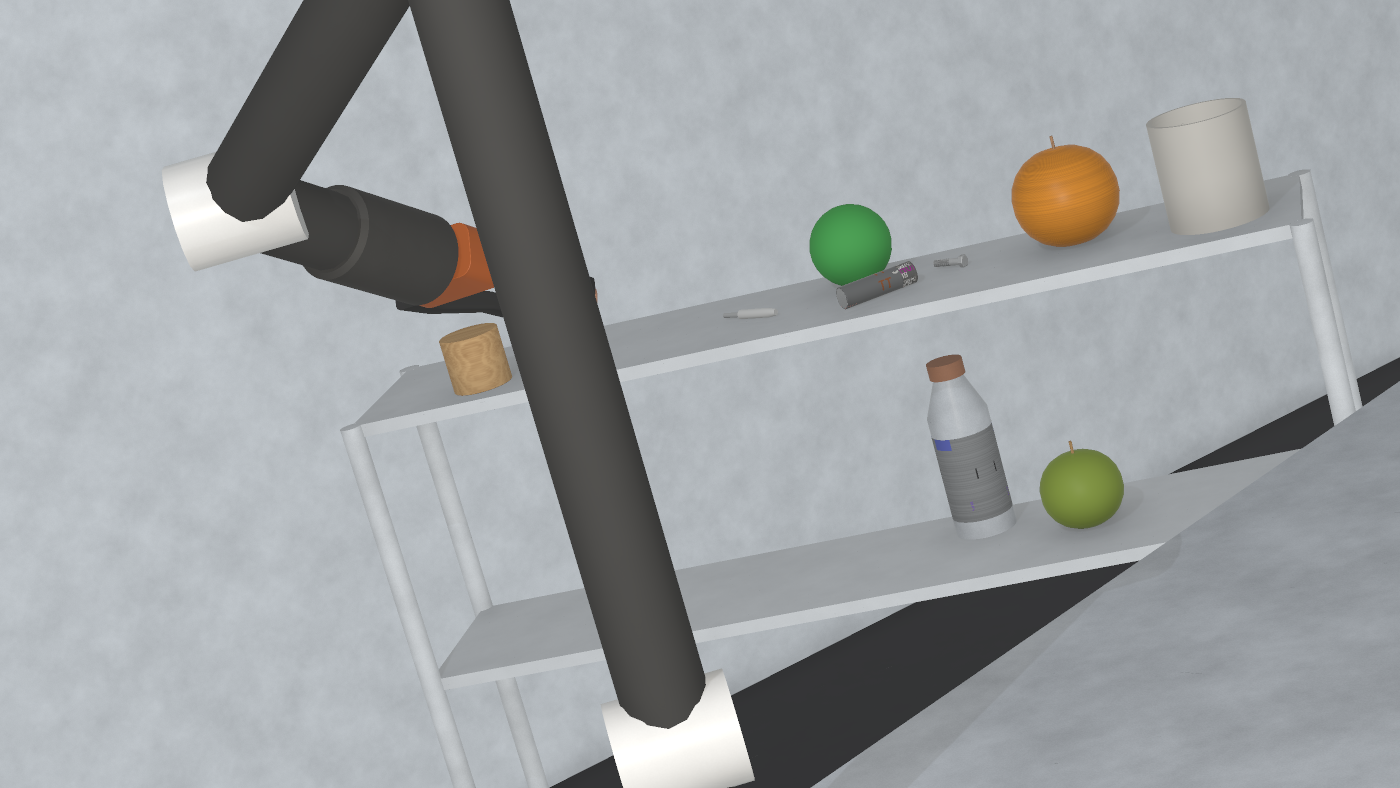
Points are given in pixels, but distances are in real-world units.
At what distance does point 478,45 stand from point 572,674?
2774 mm

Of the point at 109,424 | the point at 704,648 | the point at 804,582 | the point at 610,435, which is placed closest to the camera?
the point at 610,435

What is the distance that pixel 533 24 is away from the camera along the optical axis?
3811 millimetres

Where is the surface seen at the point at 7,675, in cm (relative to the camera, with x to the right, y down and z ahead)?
(-87.0, 35.4, 347.8)

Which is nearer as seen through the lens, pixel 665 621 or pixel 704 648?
pixel 665 621

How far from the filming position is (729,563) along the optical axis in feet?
7.83

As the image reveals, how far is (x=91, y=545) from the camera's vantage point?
3.52 m

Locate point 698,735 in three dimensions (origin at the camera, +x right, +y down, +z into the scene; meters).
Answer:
(-0.001, 0.159, 1.290)

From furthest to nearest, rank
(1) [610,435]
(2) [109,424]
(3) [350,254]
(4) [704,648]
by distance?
(4) [704,648], (2) [109,424], (3) [350,254], (1) [610,435]

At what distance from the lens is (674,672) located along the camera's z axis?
128.6 centimetres

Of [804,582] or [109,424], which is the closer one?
[804,582]

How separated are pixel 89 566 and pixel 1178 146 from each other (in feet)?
6.18

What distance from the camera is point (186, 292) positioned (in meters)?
3.57

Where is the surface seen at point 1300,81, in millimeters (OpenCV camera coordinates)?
(994, -517, 4583)

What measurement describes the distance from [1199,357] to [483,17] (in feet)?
11.27

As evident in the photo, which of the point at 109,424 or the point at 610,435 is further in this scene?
the point at 109,424

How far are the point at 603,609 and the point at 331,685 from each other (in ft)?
8.19

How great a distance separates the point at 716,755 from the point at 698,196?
2.72 metres

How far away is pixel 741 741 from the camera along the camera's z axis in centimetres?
129.1

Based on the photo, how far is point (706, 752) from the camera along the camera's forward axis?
1290 mm

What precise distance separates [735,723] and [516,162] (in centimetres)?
28.3

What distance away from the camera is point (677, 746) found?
128.9cm

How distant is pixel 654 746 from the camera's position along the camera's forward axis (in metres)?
1.29
